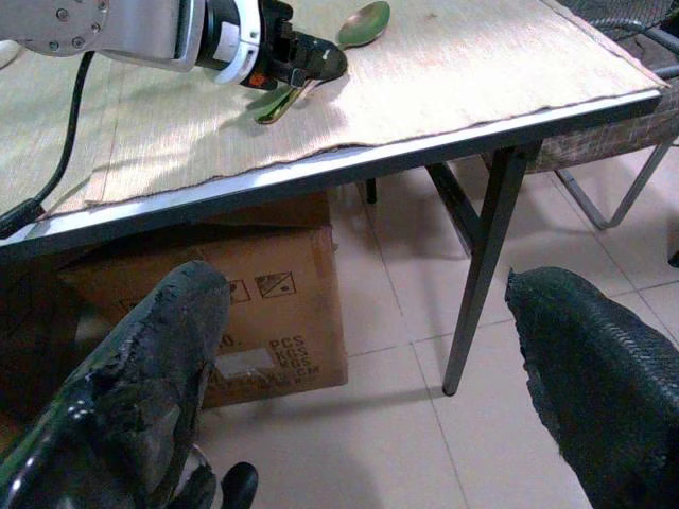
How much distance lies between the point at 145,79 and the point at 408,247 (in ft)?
2.419

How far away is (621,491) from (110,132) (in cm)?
38.0

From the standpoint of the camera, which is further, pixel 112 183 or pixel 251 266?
pixel 251 266

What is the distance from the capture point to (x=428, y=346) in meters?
0.885

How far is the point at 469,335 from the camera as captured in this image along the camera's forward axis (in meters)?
0.664

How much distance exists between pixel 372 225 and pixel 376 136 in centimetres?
77.1

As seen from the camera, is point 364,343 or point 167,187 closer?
point 167,187

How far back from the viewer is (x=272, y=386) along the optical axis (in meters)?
0.833

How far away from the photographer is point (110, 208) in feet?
0.942

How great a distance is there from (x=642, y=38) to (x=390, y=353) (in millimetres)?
755

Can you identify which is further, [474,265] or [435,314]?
[435,314]

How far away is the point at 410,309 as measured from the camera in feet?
3.054

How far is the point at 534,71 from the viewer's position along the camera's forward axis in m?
0.338

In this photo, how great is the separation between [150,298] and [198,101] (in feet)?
1.052

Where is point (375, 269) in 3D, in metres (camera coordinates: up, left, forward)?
(-0.042, -0.082, 0.995)

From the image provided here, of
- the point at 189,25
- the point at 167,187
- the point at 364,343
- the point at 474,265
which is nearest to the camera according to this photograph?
the point at 189,25

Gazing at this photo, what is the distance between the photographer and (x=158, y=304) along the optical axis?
0.074m

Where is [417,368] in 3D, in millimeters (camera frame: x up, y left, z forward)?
(-235, -157, 864)

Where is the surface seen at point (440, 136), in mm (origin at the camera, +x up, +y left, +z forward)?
(82, -72, 305)

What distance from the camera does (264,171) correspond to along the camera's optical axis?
29.7 cm

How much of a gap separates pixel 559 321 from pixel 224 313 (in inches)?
2.70

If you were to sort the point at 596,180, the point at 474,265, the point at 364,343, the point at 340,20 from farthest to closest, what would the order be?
the point at 596,180
the point at 364,343
the point at 474,265
the point at 340,20

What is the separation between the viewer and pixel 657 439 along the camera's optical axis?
0.058 m
